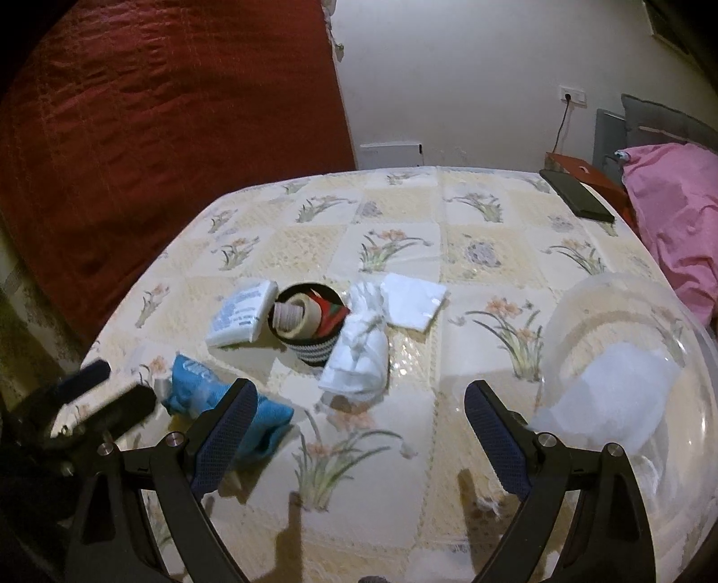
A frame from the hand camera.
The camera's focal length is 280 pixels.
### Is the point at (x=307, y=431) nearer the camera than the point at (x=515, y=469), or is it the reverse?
the point at (x=515, y=469)

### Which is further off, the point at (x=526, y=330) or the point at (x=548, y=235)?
the point at (x=548, y=235)

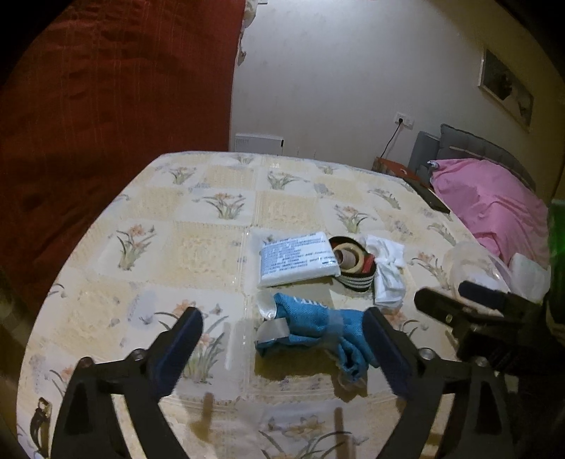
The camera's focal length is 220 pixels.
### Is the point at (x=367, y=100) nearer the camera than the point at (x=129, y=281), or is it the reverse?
the point at (x=129, y=281)

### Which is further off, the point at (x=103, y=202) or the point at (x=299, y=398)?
the point at (x=103, y=202)

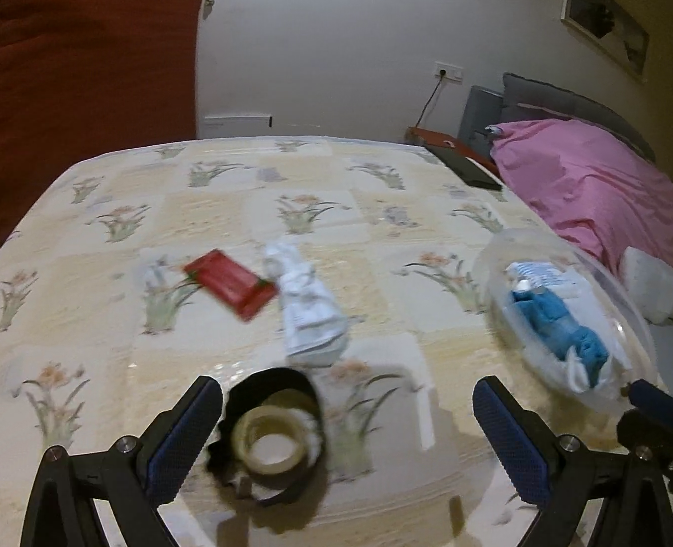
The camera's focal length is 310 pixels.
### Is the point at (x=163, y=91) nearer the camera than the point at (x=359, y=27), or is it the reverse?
the point at (x=163, y=91)

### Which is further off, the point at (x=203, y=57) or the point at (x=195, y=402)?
the point at (x=203, y=57)

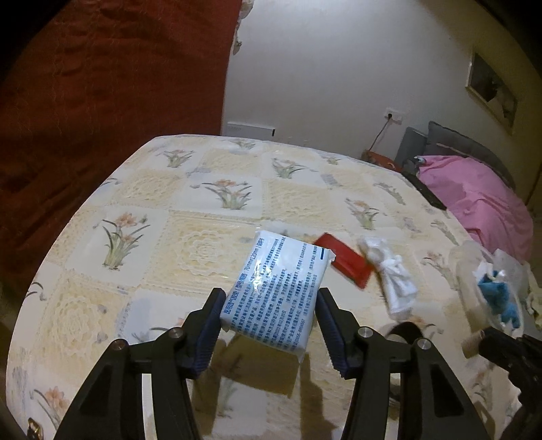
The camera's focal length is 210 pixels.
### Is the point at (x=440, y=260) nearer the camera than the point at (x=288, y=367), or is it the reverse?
the point at (x=288, y=367)

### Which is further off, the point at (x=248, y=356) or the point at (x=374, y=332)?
the point at (x=248, y=356)

